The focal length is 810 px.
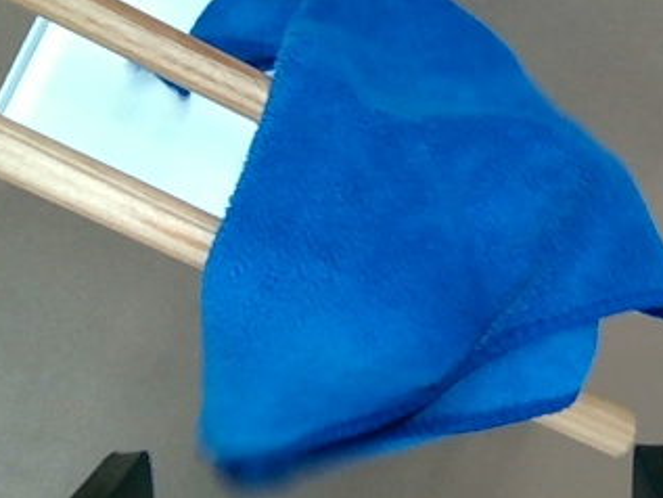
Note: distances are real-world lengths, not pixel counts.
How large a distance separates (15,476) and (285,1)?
23.2 centimetres

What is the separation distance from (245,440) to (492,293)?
6.8 centimetres

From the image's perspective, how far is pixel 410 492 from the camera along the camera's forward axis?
38.0 centimetres

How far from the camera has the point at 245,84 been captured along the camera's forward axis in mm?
241

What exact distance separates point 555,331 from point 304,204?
0.232 feet

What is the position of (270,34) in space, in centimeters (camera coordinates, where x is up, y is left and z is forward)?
(7.1, 2.0, 26.8)

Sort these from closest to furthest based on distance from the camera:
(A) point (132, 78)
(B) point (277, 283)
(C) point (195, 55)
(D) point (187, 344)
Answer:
(B) point (277, 283)
(C) point (195, 55)
(A) point (132, 78)
(D) point (187, 344)

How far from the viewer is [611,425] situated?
9.61 inches

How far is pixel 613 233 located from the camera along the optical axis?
0.683ft

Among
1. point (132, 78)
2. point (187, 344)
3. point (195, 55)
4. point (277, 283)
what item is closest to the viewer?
point (277, 283)

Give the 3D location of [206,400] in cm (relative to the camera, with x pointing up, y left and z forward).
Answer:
(-3.4, 2.8, 19.5)

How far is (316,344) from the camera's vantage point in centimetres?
19.9

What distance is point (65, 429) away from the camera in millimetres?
370

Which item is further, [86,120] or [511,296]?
[86,120]

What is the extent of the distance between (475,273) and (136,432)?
21.6 cm

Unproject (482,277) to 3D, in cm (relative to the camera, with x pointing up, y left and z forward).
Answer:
(-0.7, -3.8, 20.4)

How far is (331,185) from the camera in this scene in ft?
0.687

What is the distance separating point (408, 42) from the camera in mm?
252

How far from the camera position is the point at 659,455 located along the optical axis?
0.141m

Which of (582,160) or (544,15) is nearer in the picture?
(582,160)

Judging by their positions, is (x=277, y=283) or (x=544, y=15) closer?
(x=277, y=283)

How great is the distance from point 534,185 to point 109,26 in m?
0.128

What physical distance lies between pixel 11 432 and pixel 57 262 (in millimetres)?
74
